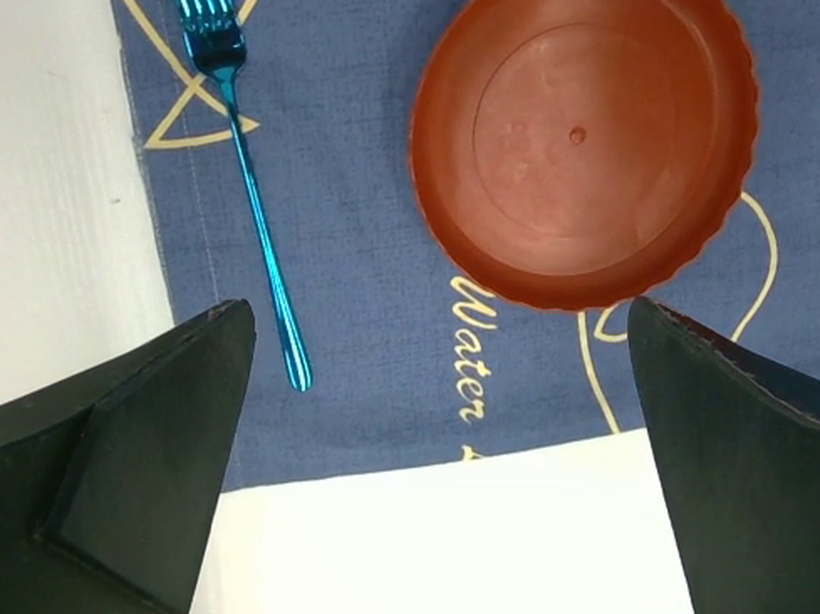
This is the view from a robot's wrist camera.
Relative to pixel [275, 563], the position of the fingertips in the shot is higher.
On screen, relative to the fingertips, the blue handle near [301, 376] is lower.
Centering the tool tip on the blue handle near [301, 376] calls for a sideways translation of 7.0 centimetres left.
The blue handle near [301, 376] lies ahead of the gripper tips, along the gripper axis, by 7.5 centimetres.
